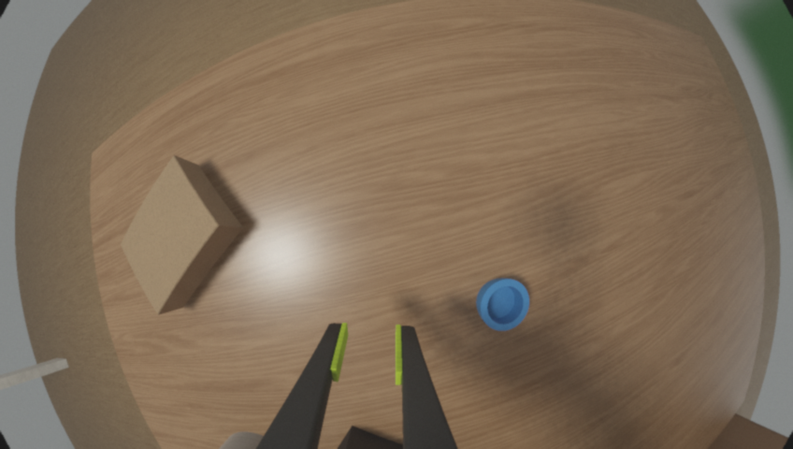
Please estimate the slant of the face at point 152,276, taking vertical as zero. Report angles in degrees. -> 90°
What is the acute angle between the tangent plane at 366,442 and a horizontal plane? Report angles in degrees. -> 90°
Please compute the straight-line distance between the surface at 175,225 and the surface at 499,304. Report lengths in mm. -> 258mm
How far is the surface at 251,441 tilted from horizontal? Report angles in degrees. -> 90°
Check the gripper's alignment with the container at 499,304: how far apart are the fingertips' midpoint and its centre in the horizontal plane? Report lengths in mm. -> 90mm
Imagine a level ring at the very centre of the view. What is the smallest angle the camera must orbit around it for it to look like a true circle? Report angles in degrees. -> 3°
